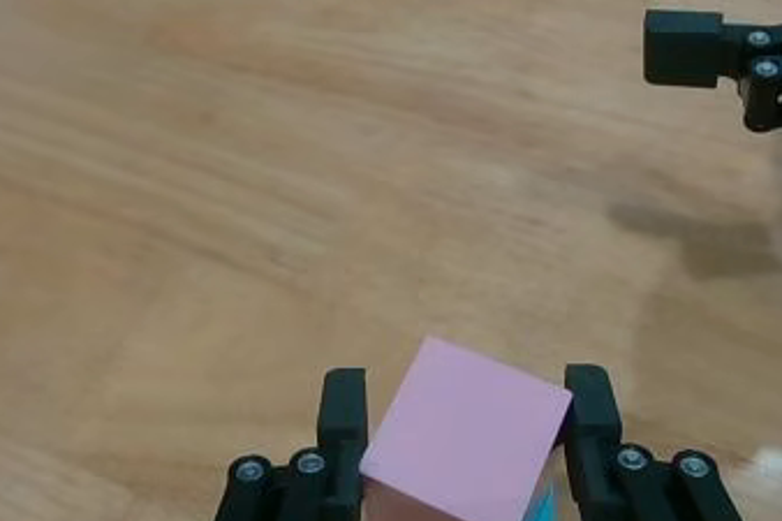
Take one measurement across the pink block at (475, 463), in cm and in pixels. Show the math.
Real size ~ 3.0 cm
Edge pixels: (380, 424), (538, 489)
Size in the image = sqrt((538 - 380)**2 + (489 - 424)**2) = 171 px
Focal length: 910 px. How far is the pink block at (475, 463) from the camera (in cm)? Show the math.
Depth = focal length * real size / size in the image = 910 * 3.0 / 171 = 16.0 cm
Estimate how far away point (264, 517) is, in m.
0.141
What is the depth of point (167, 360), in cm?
27.9
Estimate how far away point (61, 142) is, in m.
0.340
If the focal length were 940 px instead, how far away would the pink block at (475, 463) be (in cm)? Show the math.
Depth = focal length * real size / size in the image = 940 * 3.0 / 171 = 16.5 cm
